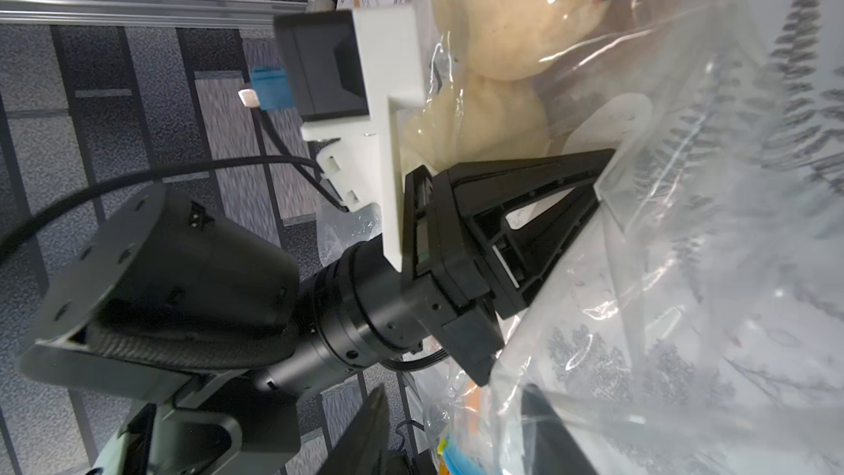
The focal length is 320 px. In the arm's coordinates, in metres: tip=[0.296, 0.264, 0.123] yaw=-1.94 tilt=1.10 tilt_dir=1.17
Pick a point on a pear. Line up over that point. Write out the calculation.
Pear: at (513, 5)
Going straight down, the gripper lands at: (684, 292)
Gap right in the picture ≈ -0.057 m
Gap up in the picture ≈ 0.102 m
Picture right, in the arm's axes = (cos(yaw), sin(yaw)) = (cos(-1.94), sin(-1.94)) = (-0.361, -0.933)
Picture up, in the arm's axes = (-sin(yaw), cos(yaw)) = (0.933, -0.361)
Move = gap right × picture right + gap up × picture up = -0.057 × (-0.361, -0.933) + 0.102 × (0.933, -0.361) = (0.116, 0.016) m
Goal = tip + move = (0.296, 0.264) + (0.116, 0.016) = (0.412, 0.280) m
Distance to move = √(0.116² + 0.016²) = 0.117 m
Lined up to begin with (within 0.02 m)? 0.117 ≥ 0.02, so no
